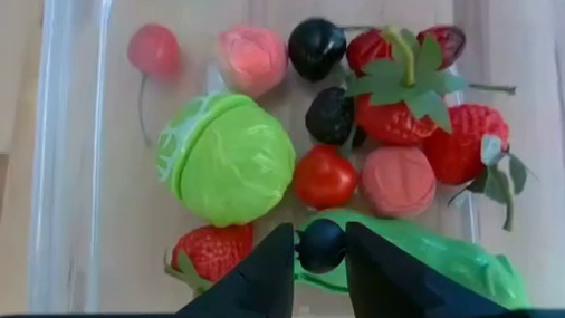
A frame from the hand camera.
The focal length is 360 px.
Query: Find the distance between the spot at (111, 7) and the camera.
Result: It's about 19.3 centimetres away.
Query: The spot at (227, 36) or the spot at (56, 20), which one's closer?
Result: The spot at (227, 36) is closest.
Query: What's the 3D distance the spot at (111, 7) to the spot at (227, 36)?
Result: Estimated: 8.1 centimetres.
Query: Depth estimate for the spot at (11, 107), please.
Result: The depth is 19.1 centimetres.
Query: Estimate the camera's range to the spot at (80, 56).
Result: Around 19.0 centimetres.
Query: What's nearer the camera in this picture, the spot at (38, 221) or the spot at (176, 271)?
Result: The spot at (176, 271) sits closer.
